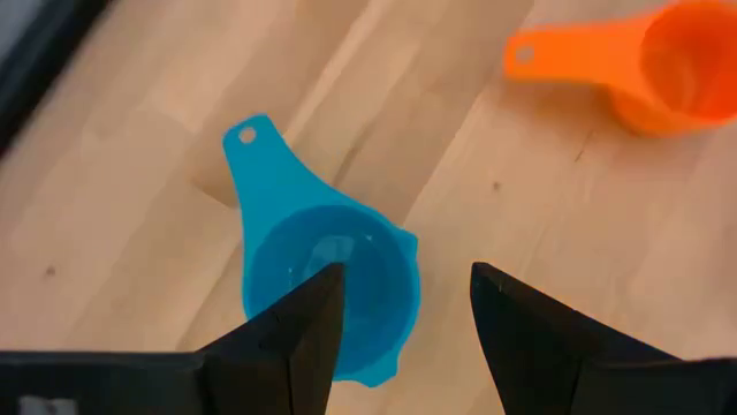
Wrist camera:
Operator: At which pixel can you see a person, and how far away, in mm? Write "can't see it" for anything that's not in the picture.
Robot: can't see it
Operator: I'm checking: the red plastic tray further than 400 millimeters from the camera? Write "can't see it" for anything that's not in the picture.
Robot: can't see it
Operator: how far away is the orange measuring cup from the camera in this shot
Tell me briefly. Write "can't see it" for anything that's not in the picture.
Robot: Roughly 224 millimeters from the viewpoint.
